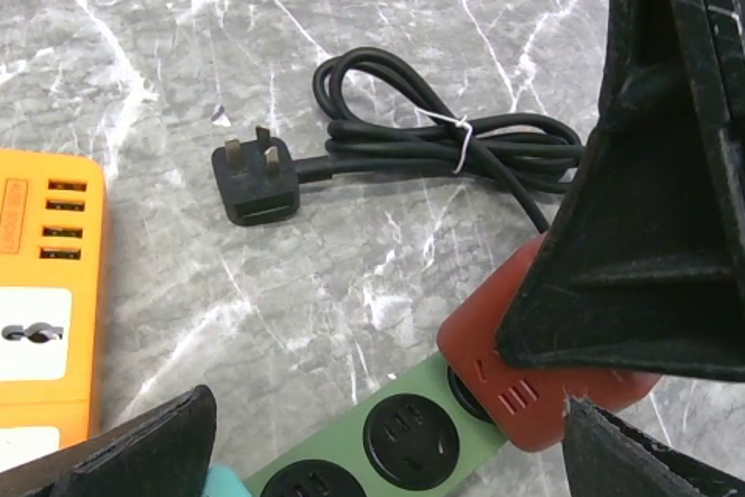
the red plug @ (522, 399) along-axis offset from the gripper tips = 3 centimeters.
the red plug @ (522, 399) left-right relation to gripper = Right.
